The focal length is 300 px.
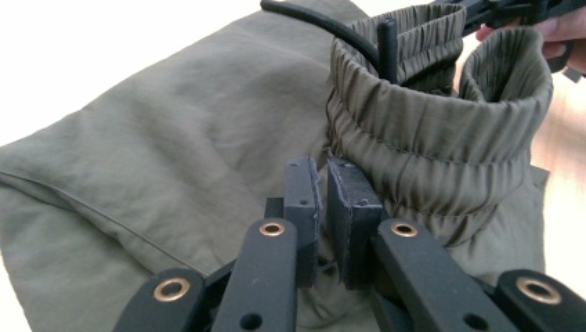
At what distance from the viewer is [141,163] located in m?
0.142

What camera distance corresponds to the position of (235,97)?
0.179 metres

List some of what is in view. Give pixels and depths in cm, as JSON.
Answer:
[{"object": "olive trousers", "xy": [172, 172], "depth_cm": 14.4}]

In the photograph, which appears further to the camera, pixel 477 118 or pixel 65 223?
pixel 65 223

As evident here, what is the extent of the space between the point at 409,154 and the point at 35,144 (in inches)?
6.12

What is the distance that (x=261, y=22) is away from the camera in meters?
0.228

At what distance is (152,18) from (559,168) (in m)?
0.375

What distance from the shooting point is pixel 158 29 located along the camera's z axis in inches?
8.67

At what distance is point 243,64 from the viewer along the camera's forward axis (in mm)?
192

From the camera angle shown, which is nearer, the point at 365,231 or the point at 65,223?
the point at 365,231

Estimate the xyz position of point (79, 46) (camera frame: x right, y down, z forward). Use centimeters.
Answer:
(-13.9, -7.8, 19.4)

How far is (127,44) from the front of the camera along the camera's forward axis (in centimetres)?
20.5

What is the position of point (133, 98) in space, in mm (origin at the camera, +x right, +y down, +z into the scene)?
(-85, -36, 160)

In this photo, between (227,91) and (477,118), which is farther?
(227,91)

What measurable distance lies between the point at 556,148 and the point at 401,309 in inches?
13.09

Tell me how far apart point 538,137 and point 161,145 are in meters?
0.342

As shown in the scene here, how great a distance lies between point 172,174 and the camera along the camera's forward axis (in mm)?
143

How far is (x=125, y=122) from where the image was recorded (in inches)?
6.03
